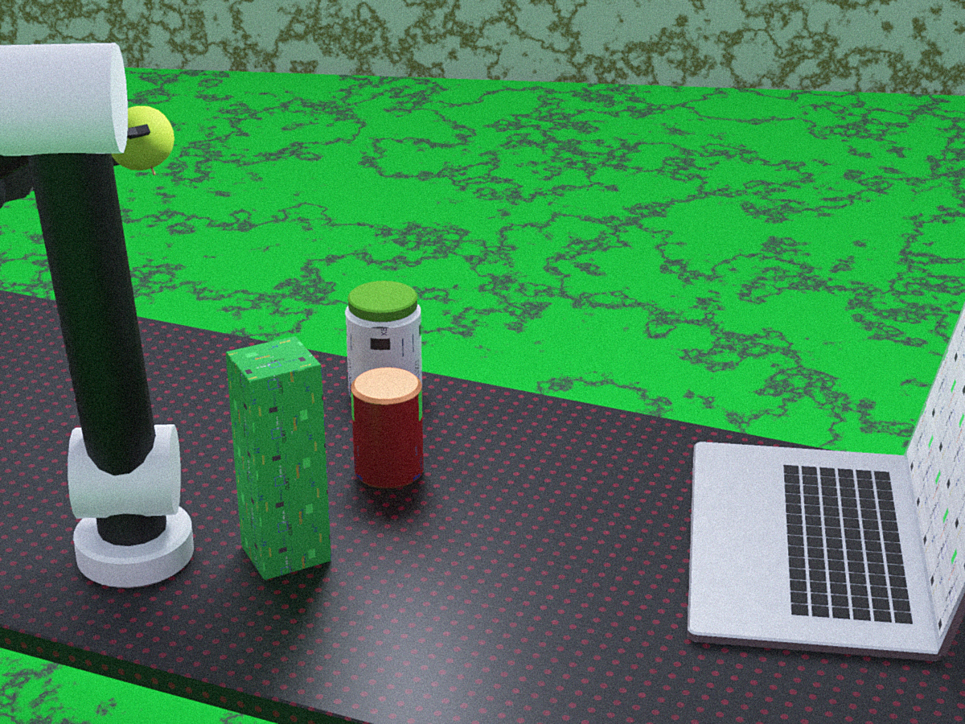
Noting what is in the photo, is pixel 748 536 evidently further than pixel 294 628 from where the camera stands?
Yes

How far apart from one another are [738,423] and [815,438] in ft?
0.491

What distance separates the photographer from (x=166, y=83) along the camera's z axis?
16.258 ft

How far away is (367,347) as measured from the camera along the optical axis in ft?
6.152

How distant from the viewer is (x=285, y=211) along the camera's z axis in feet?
13.541

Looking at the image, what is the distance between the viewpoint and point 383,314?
1.856 meters

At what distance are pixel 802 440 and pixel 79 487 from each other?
1.886 metres

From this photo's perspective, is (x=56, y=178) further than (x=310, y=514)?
No

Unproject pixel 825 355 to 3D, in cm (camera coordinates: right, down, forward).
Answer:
(71.2, -1.4, 348.2)

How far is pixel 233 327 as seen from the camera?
3.590 m

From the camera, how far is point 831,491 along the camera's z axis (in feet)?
5.734

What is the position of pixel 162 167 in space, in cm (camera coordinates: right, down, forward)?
(-83.6, -50.7, 437.8)

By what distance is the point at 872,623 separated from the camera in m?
1.555

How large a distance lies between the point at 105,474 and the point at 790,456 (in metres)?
0.725

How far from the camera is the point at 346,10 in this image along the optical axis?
492.6cm

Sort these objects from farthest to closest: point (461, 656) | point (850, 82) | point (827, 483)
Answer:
point (850, 82)
point (827, 483)
point (461, 656)

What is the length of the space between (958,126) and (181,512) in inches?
136.93
